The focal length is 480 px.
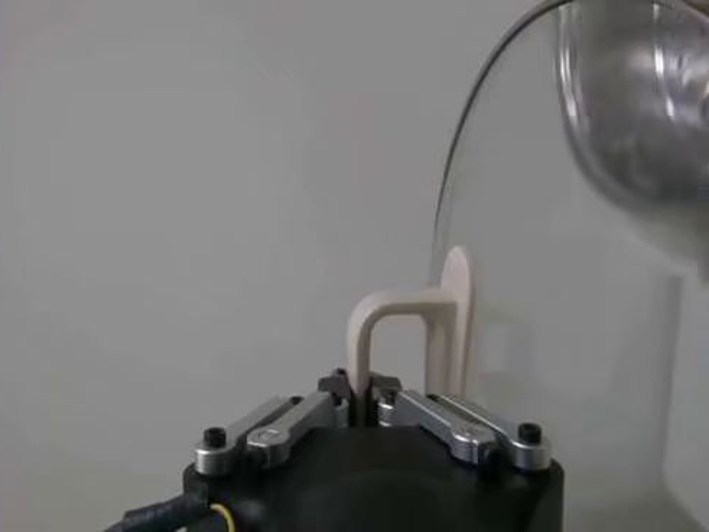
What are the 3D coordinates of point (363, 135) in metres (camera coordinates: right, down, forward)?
(0.009, -0.154, 0.568)

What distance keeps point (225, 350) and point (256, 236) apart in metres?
0.167

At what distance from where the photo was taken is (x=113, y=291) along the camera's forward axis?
25.69 inches

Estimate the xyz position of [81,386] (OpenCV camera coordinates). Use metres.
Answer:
(-0.408, 0.180, 0.683)

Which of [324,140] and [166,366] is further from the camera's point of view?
[166,366]

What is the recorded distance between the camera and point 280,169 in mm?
587

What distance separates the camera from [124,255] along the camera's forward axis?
64.1 centimetres

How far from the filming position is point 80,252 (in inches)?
25.47

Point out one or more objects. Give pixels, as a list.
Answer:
- cover (560,318)
- handle (409,325)
- steamer (675,100)

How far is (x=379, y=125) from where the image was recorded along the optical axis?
564 millimetres

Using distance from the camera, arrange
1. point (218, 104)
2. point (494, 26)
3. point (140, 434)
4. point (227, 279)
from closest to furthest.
point (494, 26) → point (218, 104) → point (227, 279) → point (140, 434)

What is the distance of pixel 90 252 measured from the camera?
2.118 ft

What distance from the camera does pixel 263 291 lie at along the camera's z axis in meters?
0.622

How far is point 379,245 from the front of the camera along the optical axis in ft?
1.957

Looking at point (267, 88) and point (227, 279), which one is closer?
point (267, 88)

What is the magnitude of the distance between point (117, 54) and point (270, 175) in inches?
9.65

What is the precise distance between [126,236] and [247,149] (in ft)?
0.697

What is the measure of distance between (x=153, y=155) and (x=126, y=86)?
0.297ft
